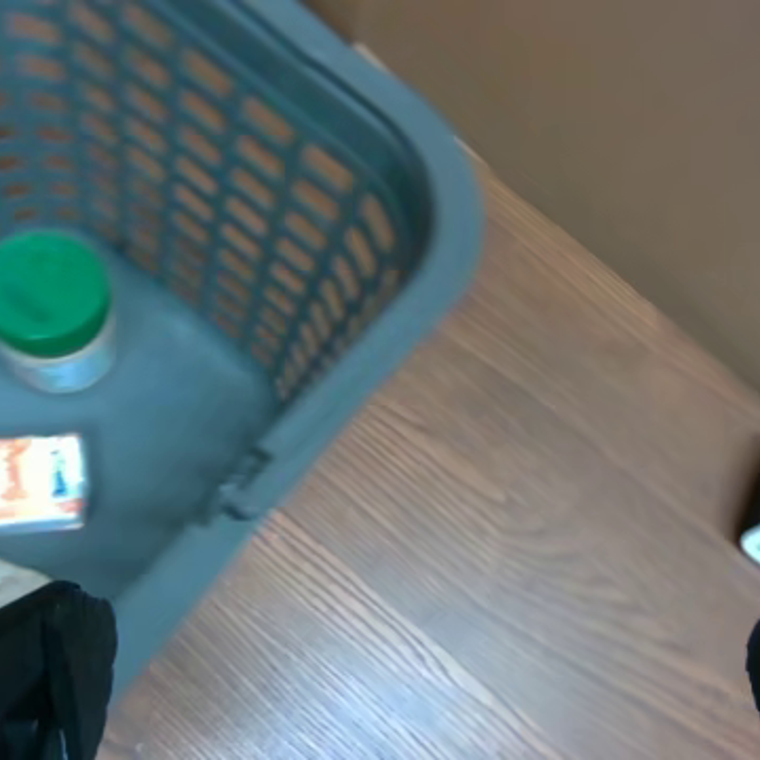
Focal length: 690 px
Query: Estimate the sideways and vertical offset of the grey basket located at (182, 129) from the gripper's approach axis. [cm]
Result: Left by 11.9 cm / up by 3.5 cm.
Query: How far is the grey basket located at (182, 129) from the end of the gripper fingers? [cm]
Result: 31.4 cm.
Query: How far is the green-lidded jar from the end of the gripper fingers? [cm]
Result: 35.3 cm.
